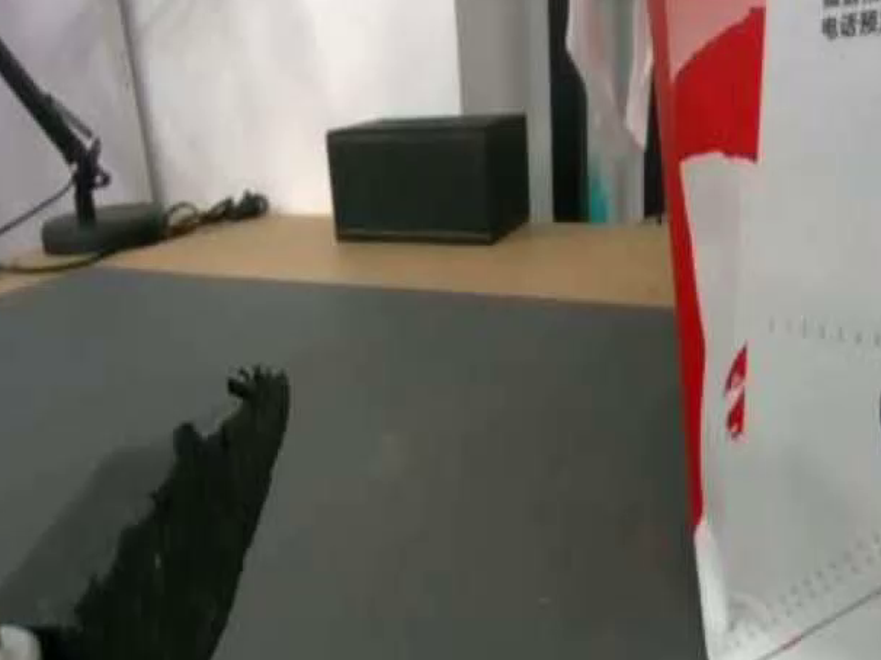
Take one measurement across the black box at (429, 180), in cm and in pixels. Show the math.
True size ~ 22.9 cm
Edges: (330, 184), (528, 177)
Apparent size = sqrt((528 - 330)**2 + (184 - 177)**2) = 198 px
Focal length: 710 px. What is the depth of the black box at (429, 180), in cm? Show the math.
Distance = focal length * true size / apparent size = 710 * 22.9 / 198 = 82.1 cm
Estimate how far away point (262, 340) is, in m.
0.560
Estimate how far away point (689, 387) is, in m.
0.256
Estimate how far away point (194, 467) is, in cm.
9.4
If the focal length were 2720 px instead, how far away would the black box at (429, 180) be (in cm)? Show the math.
Distance = focal length * true size / apparent size = 2720 * 22.9 / 198 = 314.6 cm
